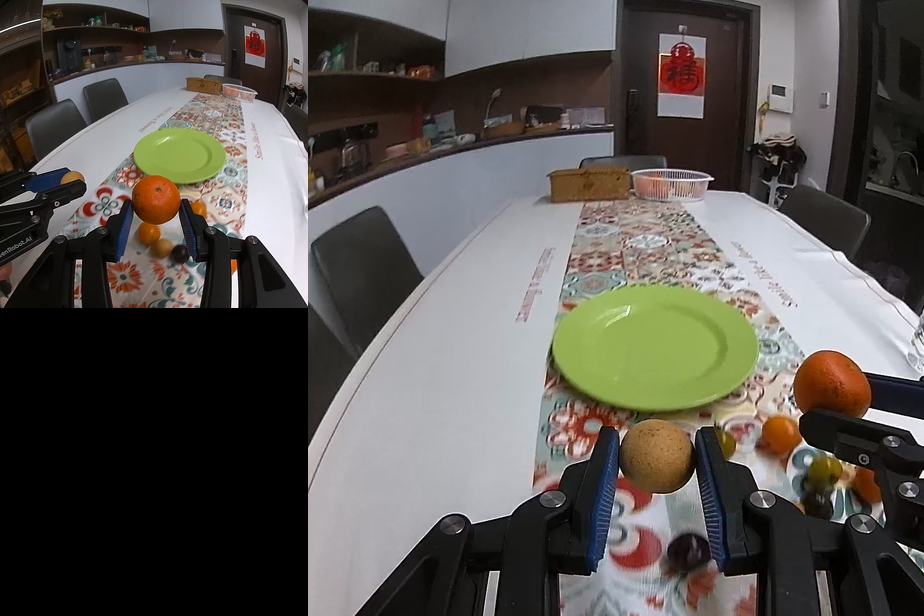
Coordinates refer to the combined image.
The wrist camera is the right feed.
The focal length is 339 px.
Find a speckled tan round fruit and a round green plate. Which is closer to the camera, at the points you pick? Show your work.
Speckled tan round fruit: at (655, 455), depth ≈ 10.9 cm
Round green plate: at (655, 352), depth ≈ 36.3 cm
Compare the depths: 10.9 < 36.3
Closer to the camera: speckled tan round fruit
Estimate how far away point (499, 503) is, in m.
0.218
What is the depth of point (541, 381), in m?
0.328
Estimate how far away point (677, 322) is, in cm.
40.8
